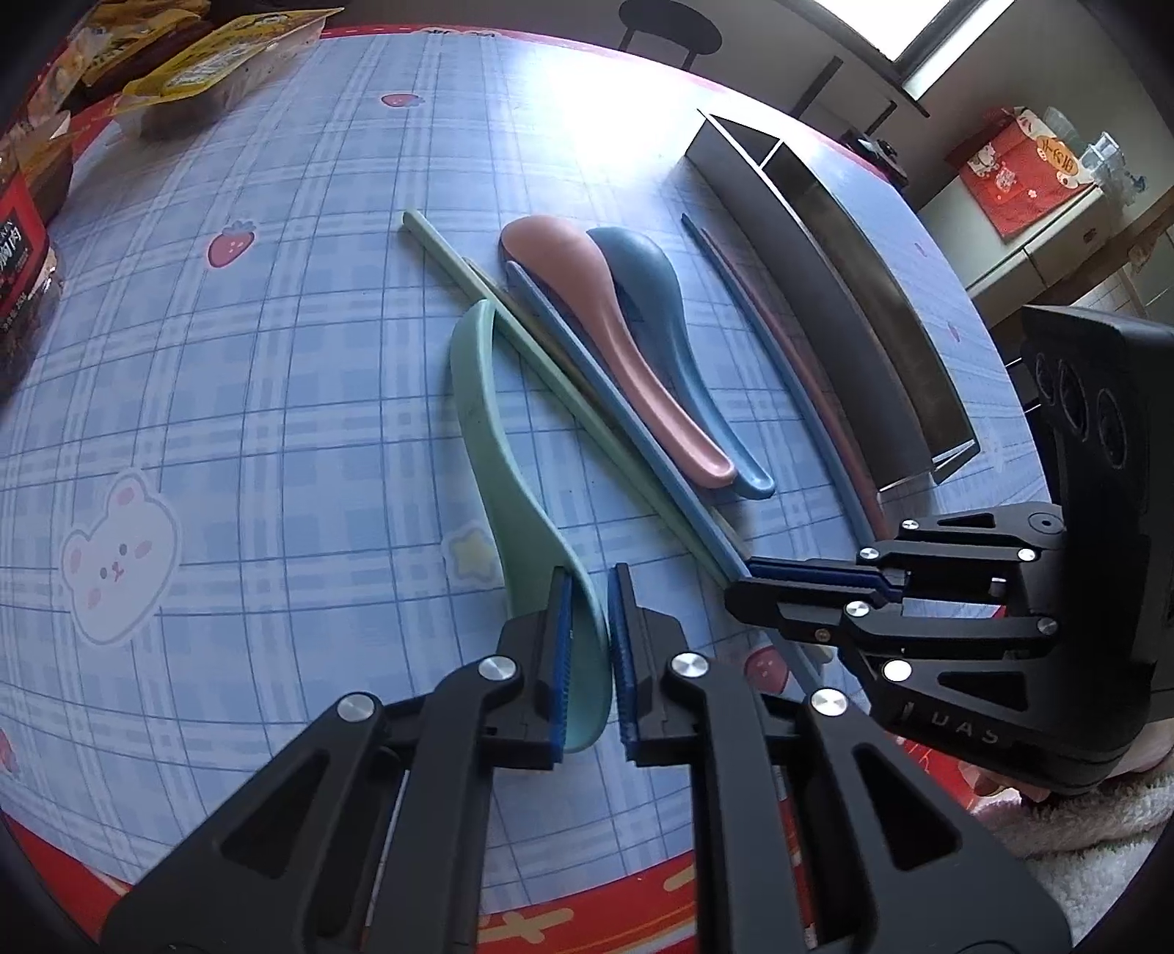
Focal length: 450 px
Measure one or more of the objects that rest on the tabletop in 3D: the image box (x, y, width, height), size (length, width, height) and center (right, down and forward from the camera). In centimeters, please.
pink spoon: [501, 215, 236, 274]; [13.6, 2.6, 1.8]; [1.0, -5.3, 16.7] cm
blue spoon: [588, 227, 188, 273]; [13.4, 2.4, 1.8]; [3.7, -5.1, 17.6] cm

